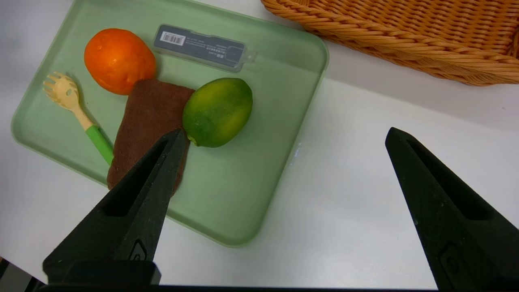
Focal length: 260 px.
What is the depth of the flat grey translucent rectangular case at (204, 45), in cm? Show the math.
Physical size ≈ 3.7 cm
Edge pixels: (200, 62), (207, 34)
Apparent size = √((207 - 200)² + (62 - 34)²) = 29 px
Distance from the camera = focal length · physical size / apparent size = 260 · 3.7 / 29 = 33.2 cm
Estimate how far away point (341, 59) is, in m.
0.324
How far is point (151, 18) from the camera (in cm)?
37.4
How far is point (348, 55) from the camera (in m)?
0.323
